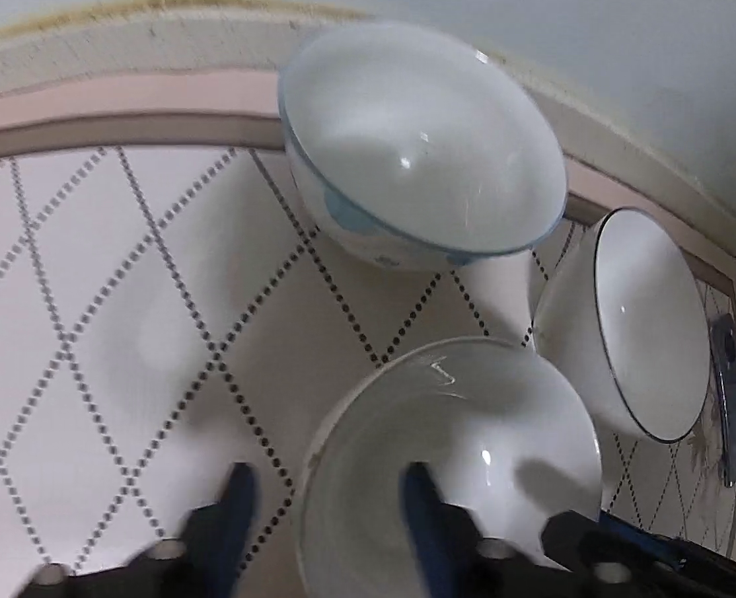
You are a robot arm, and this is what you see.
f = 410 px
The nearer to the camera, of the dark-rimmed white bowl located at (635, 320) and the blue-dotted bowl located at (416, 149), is the blue-dotted bowl.
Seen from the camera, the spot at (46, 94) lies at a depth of 6.4 in.
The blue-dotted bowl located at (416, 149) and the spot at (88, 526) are 9.2 in apart.
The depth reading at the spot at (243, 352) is 6.2 in.
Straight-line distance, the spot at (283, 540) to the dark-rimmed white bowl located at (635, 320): 9.8 in.
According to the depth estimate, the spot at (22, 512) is 4.2 in from the camera.
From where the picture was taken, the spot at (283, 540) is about 5.5 in away.
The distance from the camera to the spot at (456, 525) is 3.2 in.
